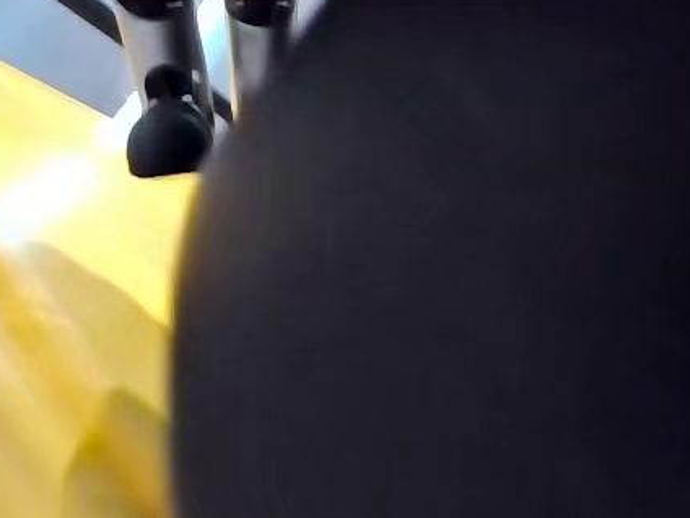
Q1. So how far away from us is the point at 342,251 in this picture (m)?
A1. approx. 0.058 meters

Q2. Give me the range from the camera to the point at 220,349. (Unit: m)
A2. approx. 0.062 meters

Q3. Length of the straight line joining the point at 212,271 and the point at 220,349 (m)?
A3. approx. 0.010 meters

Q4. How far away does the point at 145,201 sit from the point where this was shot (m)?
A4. approx. 0.176 meters

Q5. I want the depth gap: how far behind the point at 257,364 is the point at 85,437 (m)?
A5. approx. 0.024 meters

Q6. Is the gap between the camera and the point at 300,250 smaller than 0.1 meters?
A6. yes

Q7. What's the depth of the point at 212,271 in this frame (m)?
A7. approx. 0.064 meters

